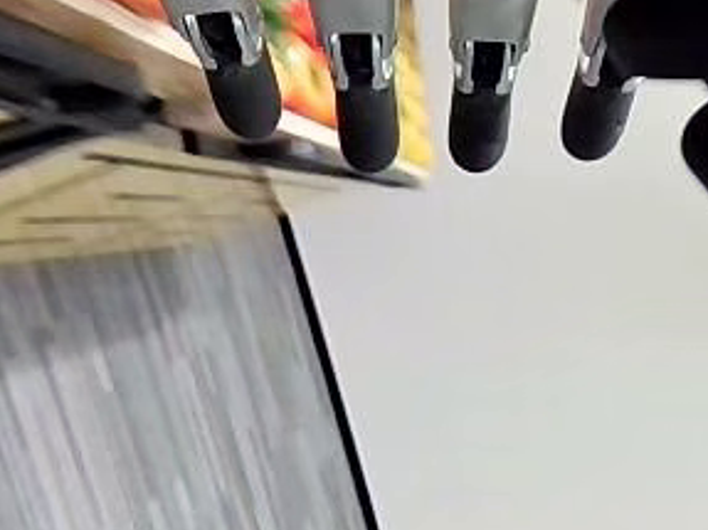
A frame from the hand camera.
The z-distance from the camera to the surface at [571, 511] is 206.7 cm.
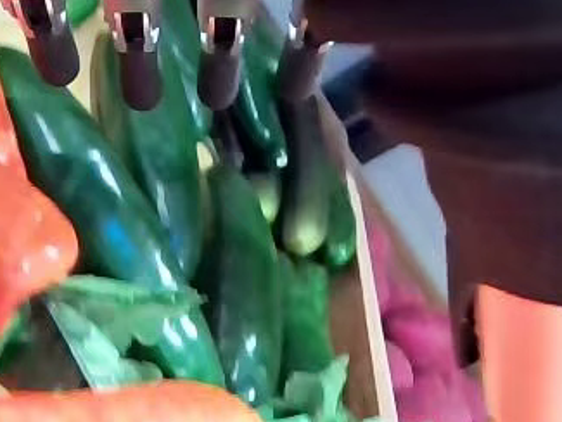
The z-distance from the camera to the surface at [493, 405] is 13.7 cm.
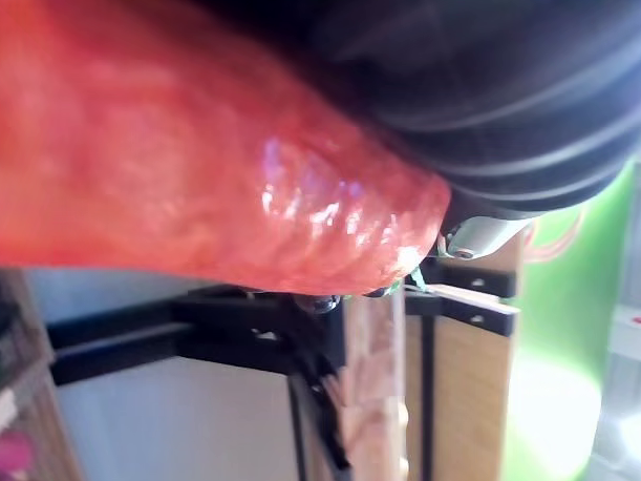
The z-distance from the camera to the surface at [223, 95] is 7.1 cm.
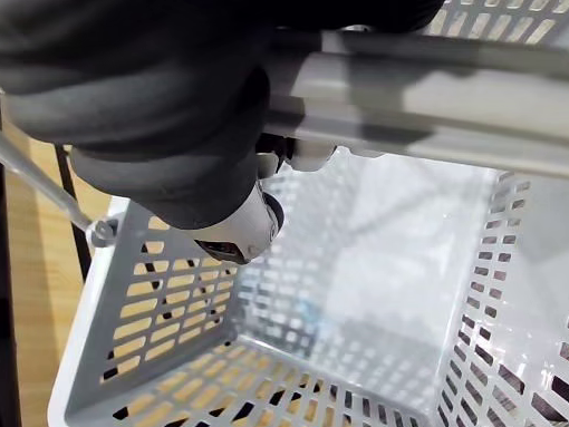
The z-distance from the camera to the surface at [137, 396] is 22.8 cm.
